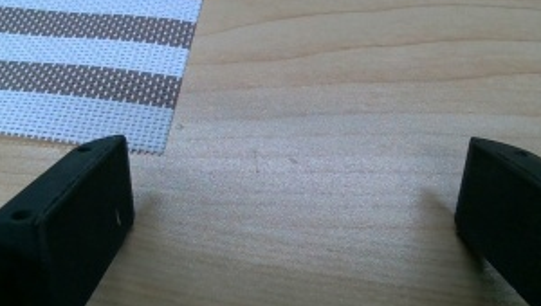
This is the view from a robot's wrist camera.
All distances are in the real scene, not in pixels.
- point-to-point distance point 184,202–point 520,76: 10.8 centimeters
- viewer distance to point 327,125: 11.3 centimeters
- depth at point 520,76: 12.2 centimeters
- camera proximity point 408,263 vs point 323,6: Point 408,263
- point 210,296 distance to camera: 9.3 centimeters
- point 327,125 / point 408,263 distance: 4.2 centimeters
